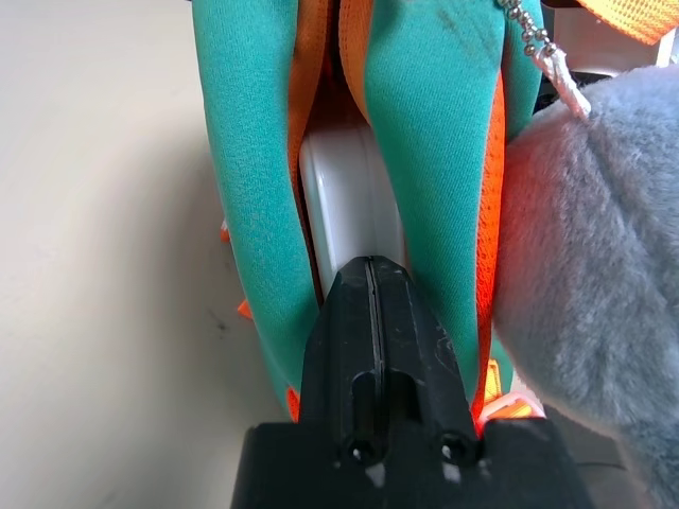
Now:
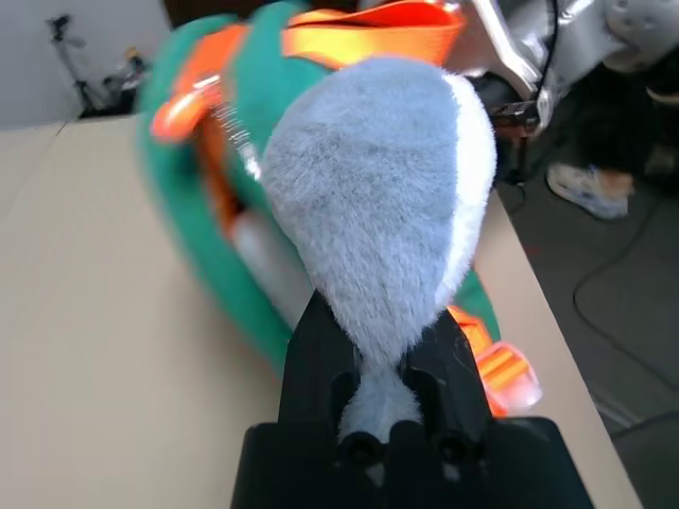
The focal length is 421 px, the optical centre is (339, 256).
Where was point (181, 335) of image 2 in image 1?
[92, 274]
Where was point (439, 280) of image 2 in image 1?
moved
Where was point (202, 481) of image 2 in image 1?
[85, 487]
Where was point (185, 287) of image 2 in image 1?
[108, 211]
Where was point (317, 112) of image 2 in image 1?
moved
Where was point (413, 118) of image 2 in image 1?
out of view
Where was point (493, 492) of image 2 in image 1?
on the gripper
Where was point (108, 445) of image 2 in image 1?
out of view
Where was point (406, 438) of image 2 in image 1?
on the gripper
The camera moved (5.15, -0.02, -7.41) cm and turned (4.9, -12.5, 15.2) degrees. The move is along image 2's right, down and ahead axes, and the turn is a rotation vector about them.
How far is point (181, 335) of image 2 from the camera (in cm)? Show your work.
Same point in image 1: (92, 274)
Lens distortion: small
Without the rotation = (92, 274) rotated by (-4.9, 12.5, -15.2) degrees = (216, 354)
Shift in x = 216 - 181 = 35 px
Pixels from centre = 216 - 339 = -123 px
Depth = (focal length * move right - pixels from centre * move ahead) / shift = (421 * 5.15 - (-123) * (-7.41)) / 35 = (2168.15 - 911.43) / 35 = 1256.72 / 35 = 35.9 cm
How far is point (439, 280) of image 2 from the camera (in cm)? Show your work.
Same point in image 1: it moved, so can't triangulate
Depth by eye: about 10.2 cm
